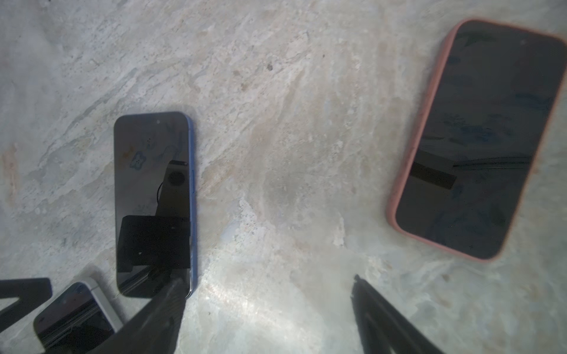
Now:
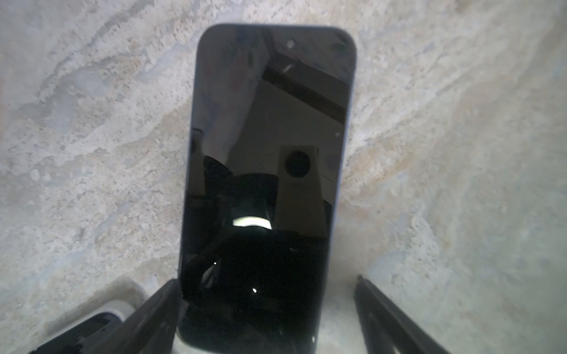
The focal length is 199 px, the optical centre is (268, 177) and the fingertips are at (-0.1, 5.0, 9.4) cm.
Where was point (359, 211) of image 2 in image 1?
[212, 202]
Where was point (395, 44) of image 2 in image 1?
[216, 111]
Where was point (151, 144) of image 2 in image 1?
[100, 183]
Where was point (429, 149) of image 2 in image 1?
[241, 162]
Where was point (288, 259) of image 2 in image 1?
[171, 233]
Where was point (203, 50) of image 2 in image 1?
[117, 131]
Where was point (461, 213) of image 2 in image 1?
[263, 194]
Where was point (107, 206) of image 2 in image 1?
[78, 222]
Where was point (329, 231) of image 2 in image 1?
[190, 214]
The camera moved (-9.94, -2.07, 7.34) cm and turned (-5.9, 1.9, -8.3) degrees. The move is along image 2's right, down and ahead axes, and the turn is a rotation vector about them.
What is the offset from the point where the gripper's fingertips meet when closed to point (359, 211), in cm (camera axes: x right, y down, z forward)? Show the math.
Same point in image 1: (212, 202)
Lens distortion: small
Without the rotation = (212, 202) rotated by (5.9, -1.9, 8.3) degrees = (204, 173)
Disparity in x = 204 - 359 = -155 px
Pixels from centre = 204 - 268 = -64 px
Depth = (focal length × move right - pixels from centre × move ahead) / disparity = (199 × (-9.94) - (-64) × 7.34) / (-155) = (-1978.06 - (-469.76)) / (-155) = -1508.3 / (-155) = 9.7 cm
Right of the camera = (x - centre x) × depth / focal length = (359 - 268) × 9.7 / 199 = 4.4 cm
Down from the camera = (y - centre y) × depth / focal length = (211 - 177) × 9.7 / 199 = 1.7 cm
Offset = (right, down, depth) - fingertips = (4.4, 1.7, 9.7) - (-0.1, 5.0, 9.4) = (4.5, -3.3, 0.3) cm
Between the fingers? no
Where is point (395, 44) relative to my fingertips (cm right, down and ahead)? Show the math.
Same point in image 1: (216, 111)
Lens distortion: small
Without the rotation = (216, 111) rotated by (5.9, -1.9, 8.3) degrees = (219, 79)
Disparity in x = 219 - 395 = -176 px
Pixels from centre = 219 - 268 = -49 px
Depth = (focal length × move right - pixels from centre × move ahead) / disparity = (199 × (-9.94) - (-49) × 7.34) / (-176) = (-1978.06 - (-359.66)) / (-176) = -1618.4 / (-176) = 9.2 cm
Right of the camera ≈ 5.9 cm
Down from the camera ≈ -5.8 cm
Offset = (right, down, depth) - fingertips = (5.9, -5.8, 9.2) - (-0.1, 5.0, 9.4) = (6.0, -10.8, -0.2) cm
Between the fingers? no
